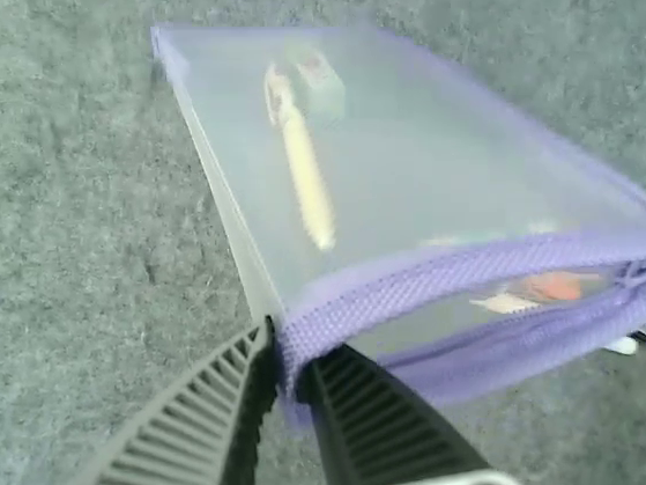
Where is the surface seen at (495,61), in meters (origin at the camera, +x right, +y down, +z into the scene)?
(0.084, -0.088, 0.260)

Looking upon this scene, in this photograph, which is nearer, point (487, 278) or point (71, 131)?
point (487, 278)

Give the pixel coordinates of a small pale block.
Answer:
[319,70]

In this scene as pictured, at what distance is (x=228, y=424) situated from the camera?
0.092 meters

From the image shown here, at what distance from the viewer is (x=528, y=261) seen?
120 mm

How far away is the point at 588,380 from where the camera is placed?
0.302m

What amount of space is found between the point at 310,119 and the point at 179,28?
2.77 inches

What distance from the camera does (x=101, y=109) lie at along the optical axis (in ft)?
0.756

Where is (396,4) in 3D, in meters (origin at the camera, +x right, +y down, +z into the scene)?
(0.034, -0.111, 0.248)

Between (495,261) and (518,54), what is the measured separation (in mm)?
181

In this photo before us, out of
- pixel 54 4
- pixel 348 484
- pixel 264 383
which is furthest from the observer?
pixel 54 4

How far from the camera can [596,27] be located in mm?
267

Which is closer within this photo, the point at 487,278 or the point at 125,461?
the point at 125,461

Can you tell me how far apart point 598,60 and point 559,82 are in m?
0.023

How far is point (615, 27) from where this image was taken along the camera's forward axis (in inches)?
10.58

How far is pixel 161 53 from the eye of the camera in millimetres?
232

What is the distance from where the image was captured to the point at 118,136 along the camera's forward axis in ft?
0.765

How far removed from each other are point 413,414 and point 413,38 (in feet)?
0.675

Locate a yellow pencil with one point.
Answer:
(303, 178)
